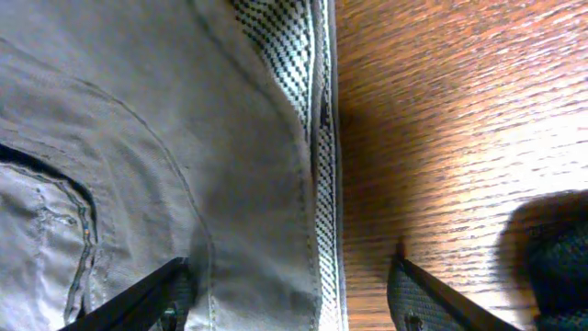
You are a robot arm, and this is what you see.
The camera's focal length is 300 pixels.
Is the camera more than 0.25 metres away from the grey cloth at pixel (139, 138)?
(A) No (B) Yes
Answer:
A
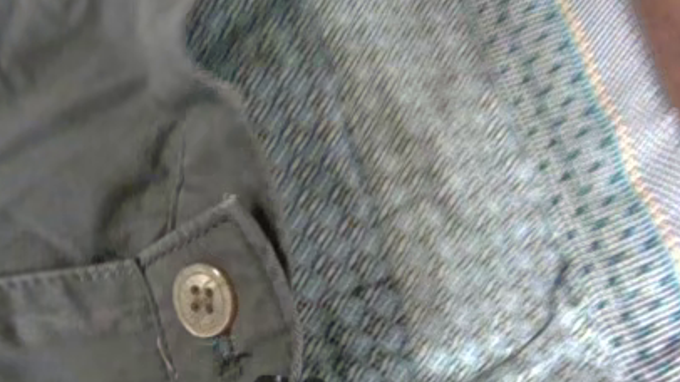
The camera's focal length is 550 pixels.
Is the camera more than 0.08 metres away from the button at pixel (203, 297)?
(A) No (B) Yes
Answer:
B
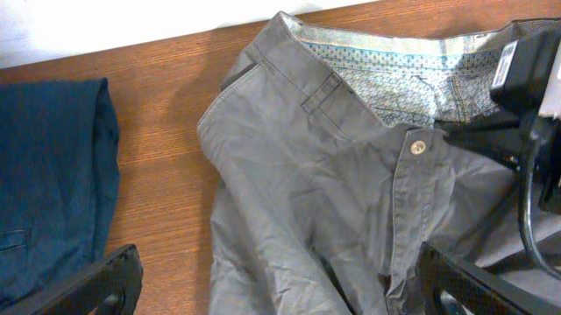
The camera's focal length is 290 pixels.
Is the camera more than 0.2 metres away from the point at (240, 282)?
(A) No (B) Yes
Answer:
B
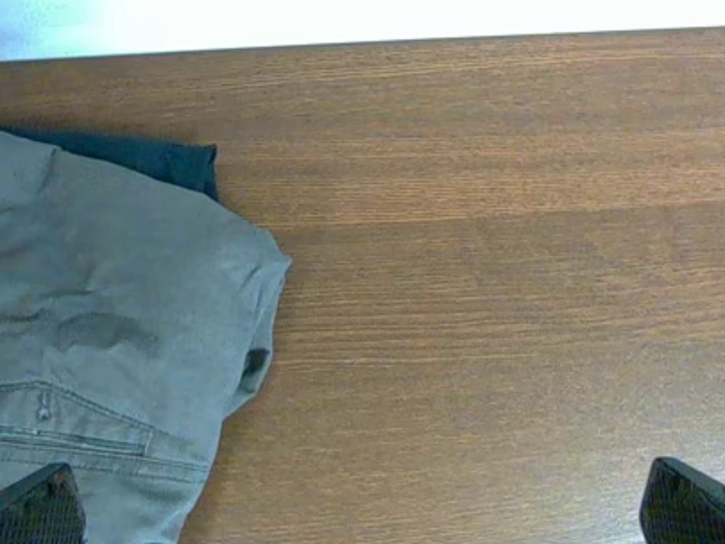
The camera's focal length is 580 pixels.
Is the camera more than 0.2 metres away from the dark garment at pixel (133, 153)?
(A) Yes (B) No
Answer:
A
